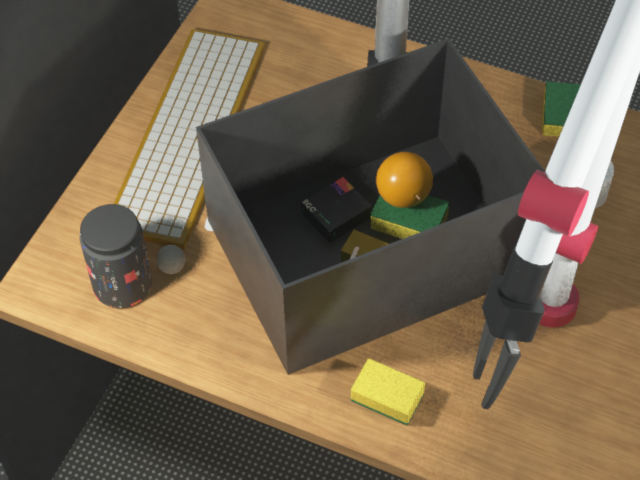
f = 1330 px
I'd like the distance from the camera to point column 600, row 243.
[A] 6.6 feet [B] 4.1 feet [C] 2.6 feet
[A]

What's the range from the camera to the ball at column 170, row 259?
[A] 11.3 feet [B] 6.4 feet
[B]

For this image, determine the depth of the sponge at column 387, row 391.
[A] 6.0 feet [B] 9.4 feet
[A]

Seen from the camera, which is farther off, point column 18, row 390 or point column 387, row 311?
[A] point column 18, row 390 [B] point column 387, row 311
[A]

